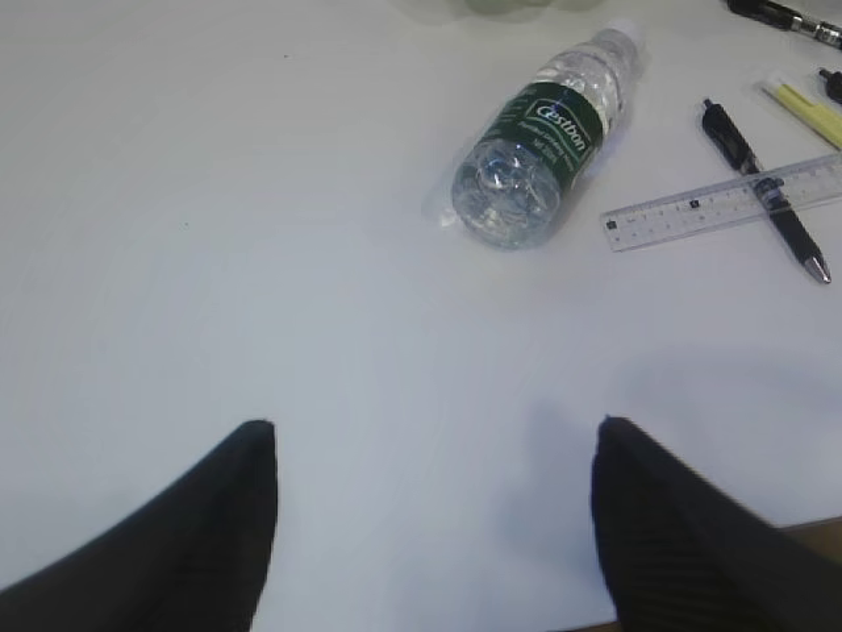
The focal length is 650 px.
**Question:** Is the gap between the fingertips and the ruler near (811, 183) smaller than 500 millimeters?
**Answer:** Yes

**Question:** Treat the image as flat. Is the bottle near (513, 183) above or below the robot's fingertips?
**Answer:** Above

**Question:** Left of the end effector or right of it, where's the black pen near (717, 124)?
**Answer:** Right

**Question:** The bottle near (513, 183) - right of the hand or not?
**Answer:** Yes

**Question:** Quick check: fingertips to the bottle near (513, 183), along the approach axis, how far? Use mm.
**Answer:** 253 millimeters

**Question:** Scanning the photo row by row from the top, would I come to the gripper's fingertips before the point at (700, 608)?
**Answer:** Yes

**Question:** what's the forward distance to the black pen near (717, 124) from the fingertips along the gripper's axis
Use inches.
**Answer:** 13 inches

